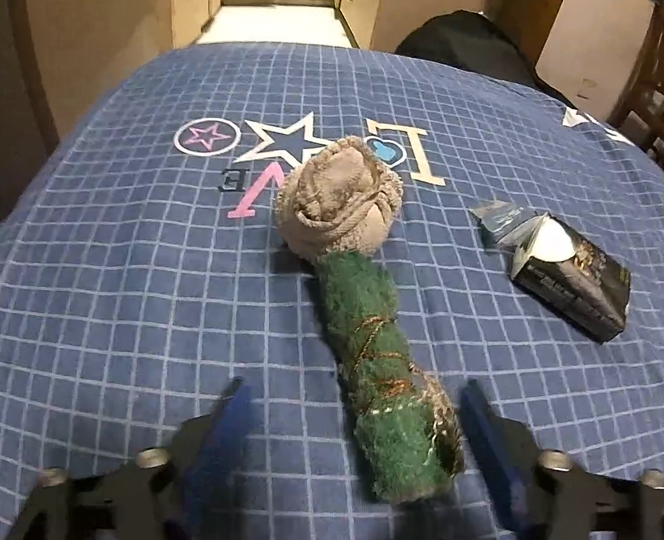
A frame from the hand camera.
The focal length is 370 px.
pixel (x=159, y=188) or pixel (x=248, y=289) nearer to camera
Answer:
Pixel (x=248, y=289)
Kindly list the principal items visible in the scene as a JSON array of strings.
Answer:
["green fuzzy bundle", "bunched beige cloth", "small dark box", "blue checked cloth", "gripper fingers"]
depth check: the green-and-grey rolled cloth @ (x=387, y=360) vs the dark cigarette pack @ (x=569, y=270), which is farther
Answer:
The dark cigarette pack
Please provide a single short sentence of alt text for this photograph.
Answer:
A green fuzzy bundle with a beige cloth top lies beside a small dark box on a blue checked cloth.
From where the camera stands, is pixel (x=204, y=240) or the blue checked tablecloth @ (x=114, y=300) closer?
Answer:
The blue checked tablecloth @ (x=114, y=300)
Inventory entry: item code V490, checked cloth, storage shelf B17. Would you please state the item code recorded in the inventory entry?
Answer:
The recorded item code is V490.
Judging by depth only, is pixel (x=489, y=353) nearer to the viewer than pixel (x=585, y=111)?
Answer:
Yes
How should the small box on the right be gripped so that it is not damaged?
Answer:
Gently, to avoid crushing it.
